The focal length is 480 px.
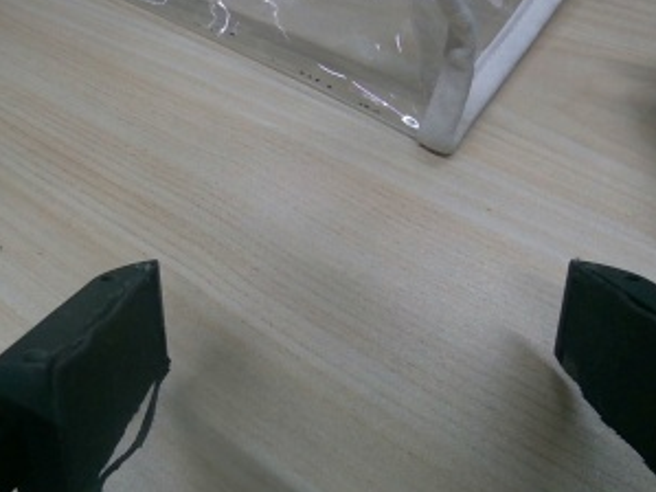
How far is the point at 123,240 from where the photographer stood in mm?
127

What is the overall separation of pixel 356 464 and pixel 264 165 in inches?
3.27

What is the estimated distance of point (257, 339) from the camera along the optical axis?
11.1 centimetres

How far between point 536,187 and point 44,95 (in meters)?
0.16

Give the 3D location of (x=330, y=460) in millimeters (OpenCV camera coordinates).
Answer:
(0, 44, 97)

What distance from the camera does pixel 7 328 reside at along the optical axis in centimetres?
11.5

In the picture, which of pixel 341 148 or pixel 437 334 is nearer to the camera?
pixel 437 334

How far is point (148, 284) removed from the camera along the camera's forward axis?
79 mm

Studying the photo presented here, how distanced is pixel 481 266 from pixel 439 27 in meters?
0.10

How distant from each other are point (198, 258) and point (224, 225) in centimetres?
1.2

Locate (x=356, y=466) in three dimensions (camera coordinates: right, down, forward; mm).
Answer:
(6, 45, 96)

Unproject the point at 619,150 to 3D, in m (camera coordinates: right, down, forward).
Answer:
(0.082, -0.027, 0.135)

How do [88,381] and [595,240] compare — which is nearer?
[88,381]

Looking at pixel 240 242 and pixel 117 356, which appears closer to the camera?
pixel 117 356

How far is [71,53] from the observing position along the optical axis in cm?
16.9

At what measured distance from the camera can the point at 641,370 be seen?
0.07m

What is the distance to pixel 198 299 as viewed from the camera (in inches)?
4.62

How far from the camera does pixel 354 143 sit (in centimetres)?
14.1

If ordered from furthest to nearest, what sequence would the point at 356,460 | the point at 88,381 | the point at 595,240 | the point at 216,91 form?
the point at 216,91 > the point at 595,240 > the point at 356,460 > the point at 88,381

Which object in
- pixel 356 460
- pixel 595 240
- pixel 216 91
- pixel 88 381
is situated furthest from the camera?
pixel 216 91

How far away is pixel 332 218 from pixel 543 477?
0.07 metres

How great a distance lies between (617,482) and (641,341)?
42 millimetres

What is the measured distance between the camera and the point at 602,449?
96mm
